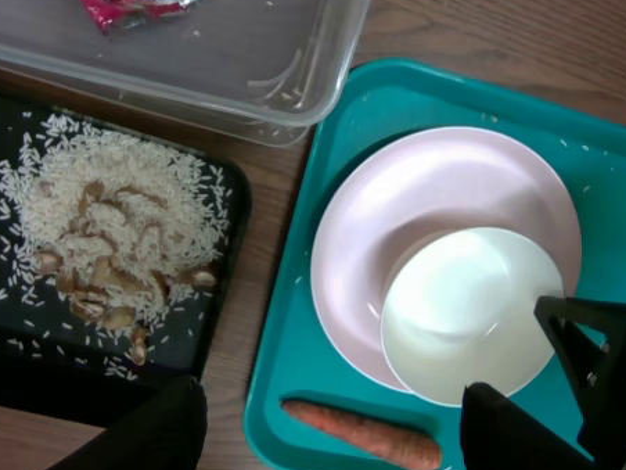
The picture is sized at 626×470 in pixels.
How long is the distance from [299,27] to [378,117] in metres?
0.073

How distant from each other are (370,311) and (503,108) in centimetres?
16.3

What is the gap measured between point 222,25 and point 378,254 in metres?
0.174

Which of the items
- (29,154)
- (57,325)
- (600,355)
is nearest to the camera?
(600,355)

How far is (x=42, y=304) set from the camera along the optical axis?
306 millimetres

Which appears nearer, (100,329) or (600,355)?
(600,355)

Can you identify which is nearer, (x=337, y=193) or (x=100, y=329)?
(x=337, y=193)

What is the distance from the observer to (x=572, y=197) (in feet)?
1.022

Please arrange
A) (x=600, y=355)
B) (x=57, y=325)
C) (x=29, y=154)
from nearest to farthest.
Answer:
(x=600, y=355) < (x=29, y=154) < (x=57, y=325)

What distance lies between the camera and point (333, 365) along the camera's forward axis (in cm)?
32.9

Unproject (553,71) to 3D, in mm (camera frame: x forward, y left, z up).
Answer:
(296, -162, 111)

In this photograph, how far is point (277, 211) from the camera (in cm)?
30.6

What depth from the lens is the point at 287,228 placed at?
0.308 meters

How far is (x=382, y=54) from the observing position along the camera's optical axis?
0.288 meters

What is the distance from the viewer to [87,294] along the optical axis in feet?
0.988

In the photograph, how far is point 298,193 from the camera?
0.290 metres

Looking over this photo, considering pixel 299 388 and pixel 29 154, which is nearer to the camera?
pixel 29 154

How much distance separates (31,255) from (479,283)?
0.989ft

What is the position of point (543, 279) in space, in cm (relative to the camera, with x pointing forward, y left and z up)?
(29.7, -15.7, -3.0)

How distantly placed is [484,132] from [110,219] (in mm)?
241

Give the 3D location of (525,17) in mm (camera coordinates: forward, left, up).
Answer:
(288, -139, 143)

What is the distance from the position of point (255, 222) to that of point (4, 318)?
17.9cm

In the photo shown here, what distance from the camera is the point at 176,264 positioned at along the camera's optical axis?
0.303 m
